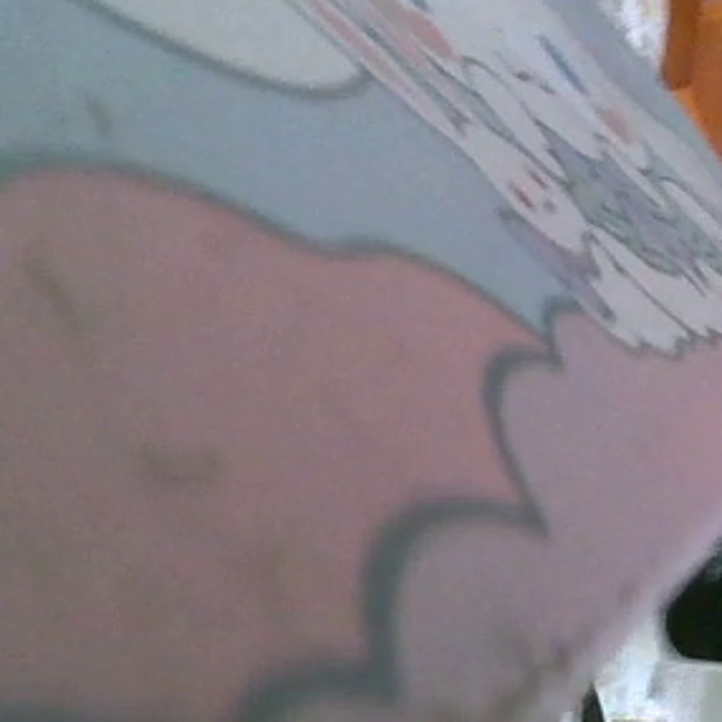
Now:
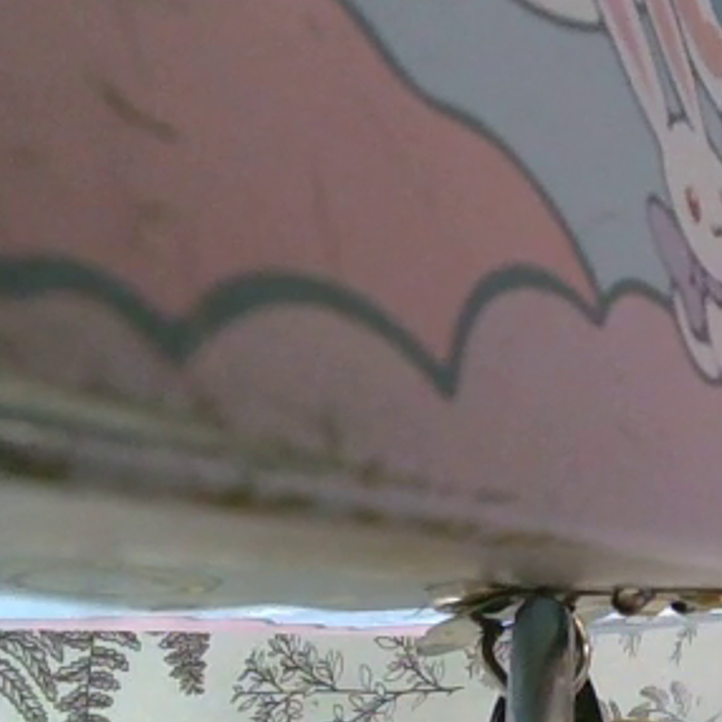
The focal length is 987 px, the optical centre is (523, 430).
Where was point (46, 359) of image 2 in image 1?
moved
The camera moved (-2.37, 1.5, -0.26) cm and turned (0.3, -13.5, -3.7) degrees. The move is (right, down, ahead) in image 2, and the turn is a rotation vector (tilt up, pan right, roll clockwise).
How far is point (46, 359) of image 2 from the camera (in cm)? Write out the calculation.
Match in image 1: it moved, so can't triangulate
Estimated depth: about 3.4 cm
